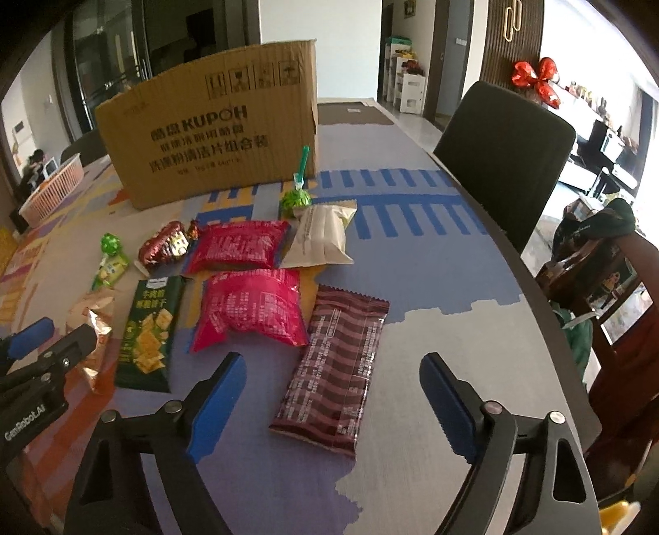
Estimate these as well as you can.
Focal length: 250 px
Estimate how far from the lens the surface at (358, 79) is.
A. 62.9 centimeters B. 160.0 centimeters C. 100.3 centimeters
C

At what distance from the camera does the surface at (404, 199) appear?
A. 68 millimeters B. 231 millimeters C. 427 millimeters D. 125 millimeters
B

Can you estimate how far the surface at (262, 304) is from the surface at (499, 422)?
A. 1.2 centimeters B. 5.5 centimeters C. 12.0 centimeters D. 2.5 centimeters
C

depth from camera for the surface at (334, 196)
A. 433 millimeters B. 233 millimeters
B

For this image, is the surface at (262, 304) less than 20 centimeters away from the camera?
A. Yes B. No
A

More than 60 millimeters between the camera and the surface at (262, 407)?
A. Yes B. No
A

